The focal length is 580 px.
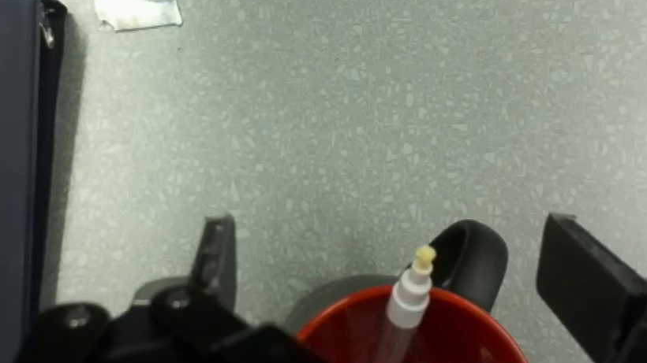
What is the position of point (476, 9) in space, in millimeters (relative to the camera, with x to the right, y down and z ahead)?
(73, -83, 285)

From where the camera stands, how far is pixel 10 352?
0.240 m

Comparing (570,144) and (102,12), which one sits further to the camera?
(570,144)

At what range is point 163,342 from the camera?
108mm

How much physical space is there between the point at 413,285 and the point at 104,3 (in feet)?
0.641

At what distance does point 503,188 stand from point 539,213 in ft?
0.069

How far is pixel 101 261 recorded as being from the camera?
26.5 centimetres

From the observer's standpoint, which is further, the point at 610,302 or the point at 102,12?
the point at 102,12

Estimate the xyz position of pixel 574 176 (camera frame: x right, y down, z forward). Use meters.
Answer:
(0.120, -0.002, 0.292)

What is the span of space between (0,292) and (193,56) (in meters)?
0.135

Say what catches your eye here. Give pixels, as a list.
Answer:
- black mug [461,339]

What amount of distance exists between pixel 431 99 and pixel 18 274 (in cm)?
20.3

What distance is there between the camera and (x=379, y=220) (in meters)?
0.281

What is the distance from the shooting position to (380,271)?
28.1 centimetres

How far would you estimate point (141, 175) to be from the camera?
0.267 m

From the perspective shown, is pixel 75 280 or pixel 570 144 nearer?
pixel 75 280

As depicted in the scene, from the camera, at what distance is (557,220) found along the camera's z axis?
159 mm

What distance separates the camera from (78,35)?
26.4 centimetres
